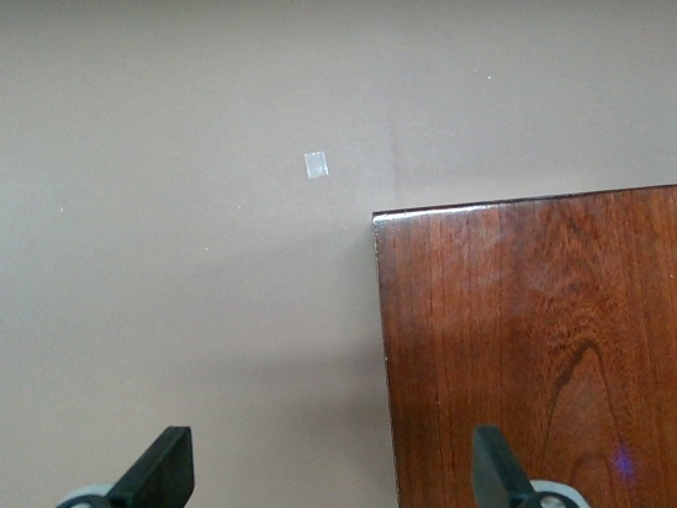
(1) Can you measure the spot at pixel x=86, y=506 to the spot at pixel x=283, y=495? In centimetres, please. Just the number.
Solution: 53.1
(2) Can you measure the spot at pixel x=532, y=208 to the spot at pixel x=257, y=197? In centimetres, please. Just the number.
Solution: 33.2
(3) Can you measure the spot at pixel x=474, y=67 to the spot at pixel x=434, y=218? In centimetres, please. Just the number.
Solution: 29.2
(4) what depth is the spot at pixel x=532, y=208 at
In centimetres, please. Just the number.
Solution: 35.7
